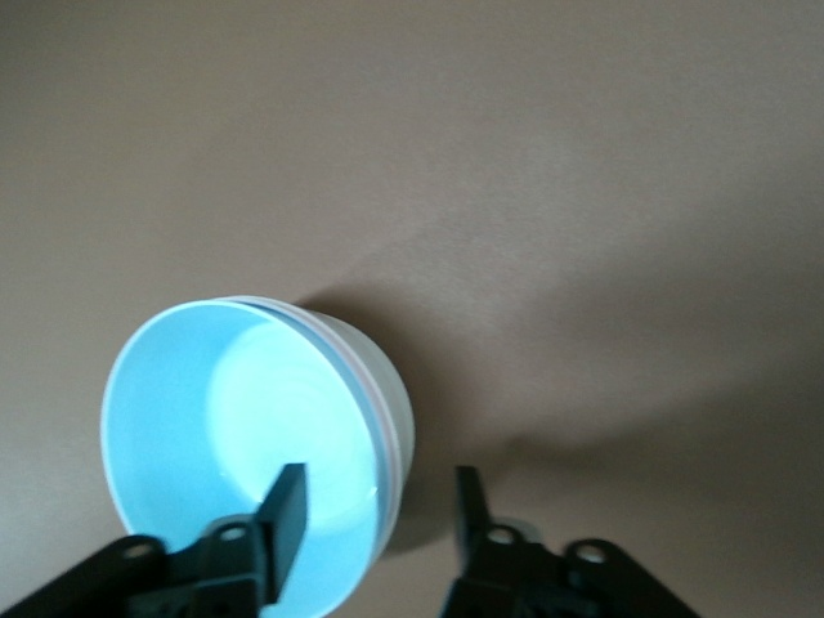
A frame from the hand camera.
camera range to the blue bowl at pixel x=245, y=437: 0.232 m
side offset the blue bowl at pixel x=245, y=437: left: 0.068 m
